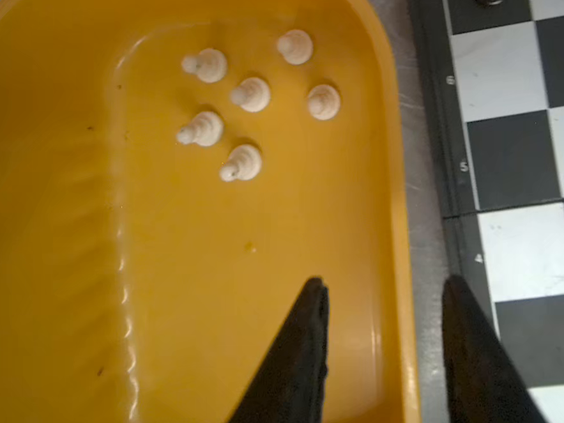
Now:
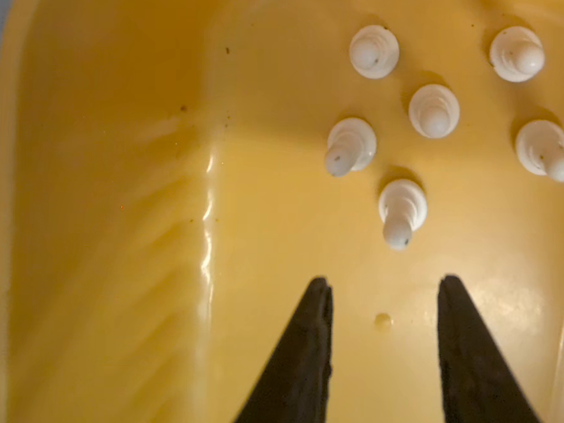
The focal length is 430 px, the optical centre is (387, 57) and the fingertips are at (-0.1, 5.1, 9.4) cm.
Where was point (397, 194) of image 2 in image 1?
[239, 154]
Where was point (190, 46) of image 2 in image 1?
[89, 85]
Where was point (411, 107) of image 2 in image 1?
[237, 94]
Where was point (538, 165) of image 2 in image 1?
[321, 112]
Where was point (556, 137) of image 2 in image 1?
[328, 93]
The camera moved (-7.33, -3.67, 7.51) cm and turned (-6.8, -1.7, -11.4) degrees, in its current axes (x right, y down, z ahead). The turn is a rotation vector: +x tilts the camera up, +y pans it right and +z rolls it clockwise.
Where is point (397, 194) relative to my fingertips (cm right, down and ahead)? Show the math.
Same point in image 1: (239, 154)
Lens distortion: small
Without the rotation = (239, 154) rotated by (6.8, 1.7, 11.4) degrees = (244, 72)
Shift in x = 244 − 397 = -153 px
Pixels from centre = 244 − 387 = -143 px
Depth = (focal length × move right − pixels from centre × move ahead) ÷ shift = (430 × (-7.33) − (-143) × 7.51) ÷ (-153) = (-3151.9 − (-1073.93)) ÷ (-153) = -2077.97 ÷ (-153) = 13.6 cm
Right of the camera ≈ 0.3 cm
Down from the camera ≈ 4.1 cm
From the fingertips = (right, down, depth) − fingertips = (0.3, 4.1, 13.6) − (-0.1, 5.1, 9.4) = (0.4, -1.0, 4.2) cm
Between the fingers? no
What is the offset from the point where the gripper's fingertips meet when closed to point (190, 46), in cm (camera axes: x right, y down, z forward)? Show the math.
Same point in image 1: (89, 85)
Lens distortion: small
Without the rotation = (89, 85) rotated by (6.8, 1.7, 11.4) degrees = (111, -23)
Shift in x = 111 − 190 = -79 px
Pixels from centre = 111 − 387 = -276 px
Depth = (focal length × move right − pixels from centre × move ahead) ÷ shift = (430 × (-7.33) − (-276) × 7.51) ÷ (-79) = (-3151.9 − (-2072.76)) ÷ (-79) = -1079.14 ÷ (-79) = 13.7 cm
Right of the camera = (x − centre x) × depth ÷ focal length = (190 − 387) × 13.7 ÷ 430 = -6.3 cm
Down from the camera = (y − centre y) × depth ÷ focal length = (46 − 57) × 13.7 ÷ 430 = -0.4 cm
From the fingertips = (right, down, depth) − fingertips = (-6.3, -0.4, 13.7) − (-0.1, 5.1, 9.4) = (-6.2, -5.5, 4.3) cm
Between the fingers? no
